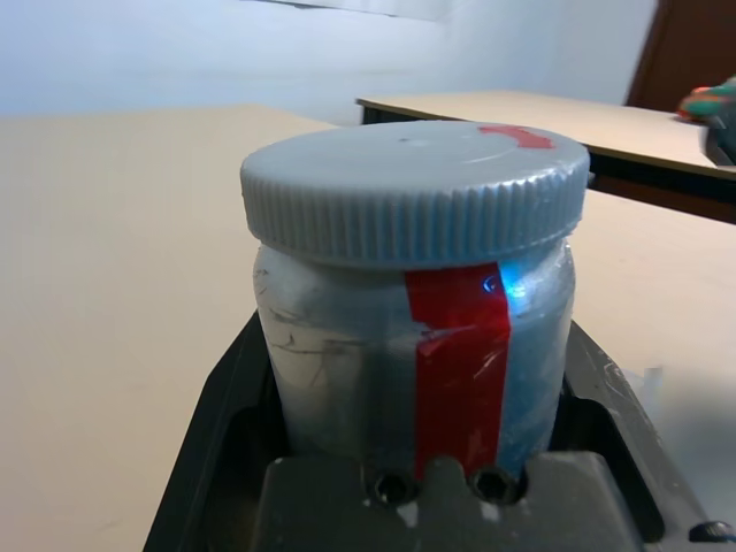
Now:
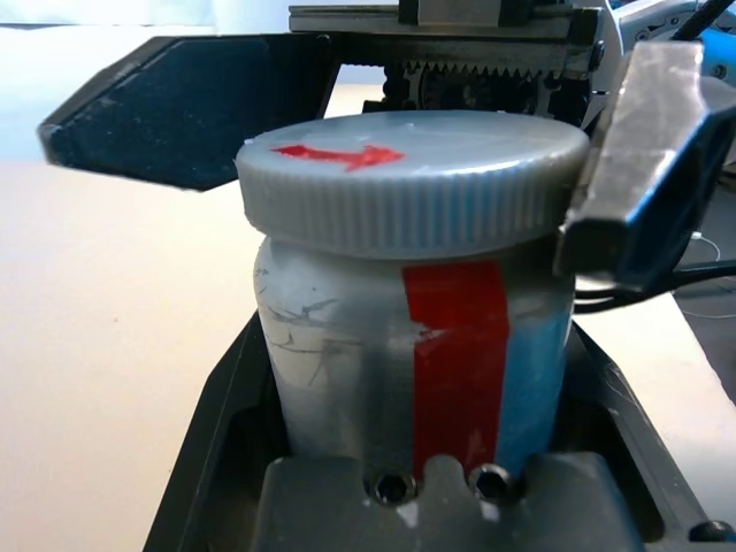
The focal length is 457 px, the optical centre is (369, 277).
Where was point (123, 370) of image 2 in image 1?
hidden
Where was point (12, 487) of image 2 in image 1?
hidden
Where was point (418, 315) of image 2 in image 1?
moved
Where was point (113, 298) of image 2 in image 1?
hidden
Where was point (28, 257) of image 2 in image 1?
hidden
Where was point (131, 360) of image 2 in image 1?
hidden
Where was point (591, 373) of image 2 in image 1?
on the gripper
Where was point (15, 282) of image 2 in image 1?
hidden
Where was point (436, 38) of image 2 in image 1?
out of view
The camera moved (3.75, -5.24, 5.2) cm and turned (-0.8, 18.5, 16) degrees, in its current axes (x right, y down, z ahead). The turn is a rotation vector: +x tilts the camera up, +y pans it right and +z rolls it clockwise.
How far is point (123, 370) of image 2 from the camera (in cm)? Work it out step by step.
Same point in image 1: hidden, so can't triangulate
Estimated depth ≈ 29.3 cm
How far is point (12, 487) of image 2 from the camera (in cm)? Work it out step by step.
Same point in image 1: hidden, so can't triangulate
Estimated depth ≈ 21.6 cm
